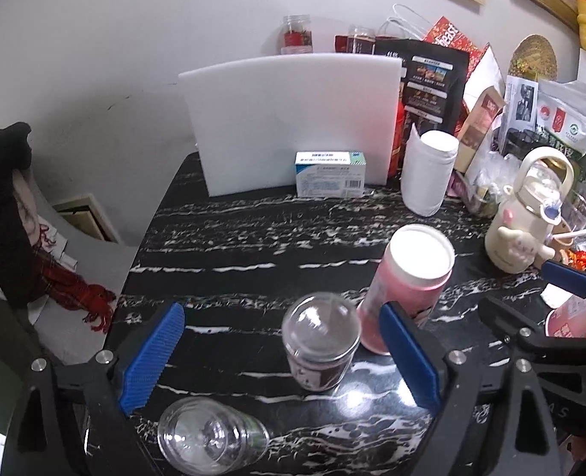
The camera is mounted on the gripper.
1. Can you see a black marble table?
yes
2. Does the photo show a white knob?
no
3. Estimate the distance from the camera to point x=320, y=371. (in millimeters)
about 181 millimetres
